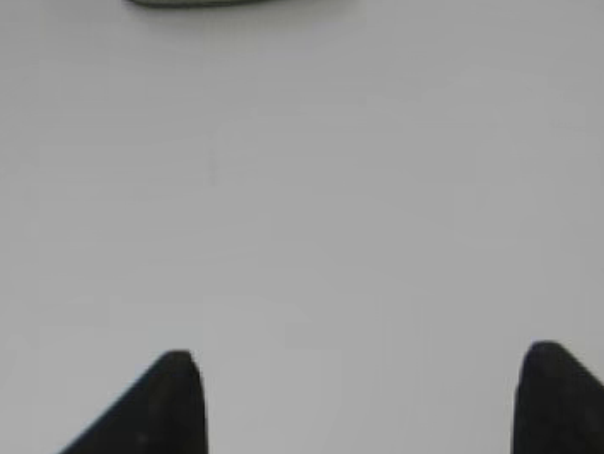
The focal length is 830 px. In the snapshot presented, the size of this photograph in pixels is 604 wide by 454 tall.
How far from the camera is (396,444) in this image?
34.5cm

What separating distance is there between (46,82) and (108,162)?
82mm

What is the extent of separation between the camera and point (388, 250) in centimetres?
40.8

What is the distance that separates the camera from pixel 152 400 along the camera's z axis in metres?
0.101

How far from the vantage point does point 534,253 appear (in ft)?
1.301

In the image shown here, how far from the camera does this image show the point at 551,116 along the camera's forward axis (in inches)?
17.79

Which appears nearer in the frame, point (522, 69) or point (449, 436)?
point (449, 436)

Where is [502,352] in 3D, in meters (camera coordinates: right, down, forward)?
(0.089, 0.056, 0.365)

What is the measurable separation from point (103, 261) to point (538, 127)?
238 mm

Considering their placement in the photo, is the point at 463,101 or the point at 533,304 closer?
the point at 533,304

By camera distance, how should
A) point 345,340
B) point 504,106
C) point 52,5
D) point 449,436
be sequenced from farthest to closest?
point 52,5, point 504,106, point 345,340, point 449,436

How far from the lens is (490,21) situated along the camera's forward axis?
506 mm

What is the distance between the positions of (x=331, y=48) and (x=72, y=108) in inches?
6.08

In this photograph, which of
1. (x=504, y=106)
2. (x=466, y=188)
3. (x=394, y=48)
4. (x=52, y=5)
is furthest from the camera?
(x=52, y=5)

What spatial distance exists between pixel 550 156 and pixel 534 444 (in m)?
0.350

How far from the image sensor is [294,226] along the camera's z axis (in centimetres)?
42.4

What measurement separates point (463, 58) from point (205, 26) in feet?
0.531

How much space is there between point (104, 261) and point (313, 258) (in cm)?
10.3

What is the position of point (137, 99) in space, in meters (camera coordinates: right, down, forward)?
(-0.094, -0.073, 0.495)

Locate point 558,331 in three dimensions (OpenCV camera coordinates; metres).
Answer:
(0.115, 0.047, 0.368)

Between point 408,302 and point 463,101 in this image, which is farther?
point 463,101

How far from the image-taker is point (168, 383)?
0.105m

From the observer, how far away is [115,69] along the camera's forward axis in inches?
20.20
